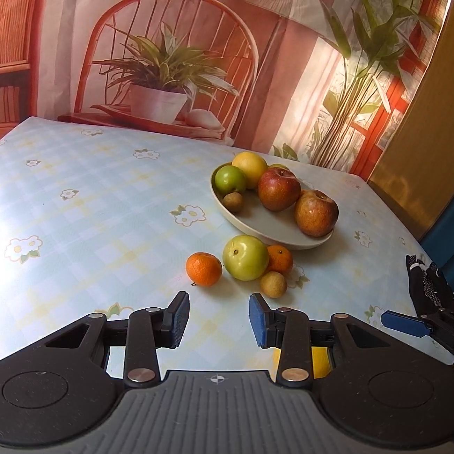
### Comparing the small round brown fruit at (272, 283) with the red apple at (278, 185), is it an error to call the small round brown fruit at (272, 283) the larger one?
yes

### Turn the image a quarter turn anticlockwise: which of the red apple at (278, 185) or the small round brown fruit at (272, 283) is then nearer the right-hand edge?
the small round brown fruit

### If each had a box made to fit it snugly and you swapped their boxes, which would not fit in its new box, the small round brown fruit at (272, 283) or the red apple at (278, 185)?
the red apple

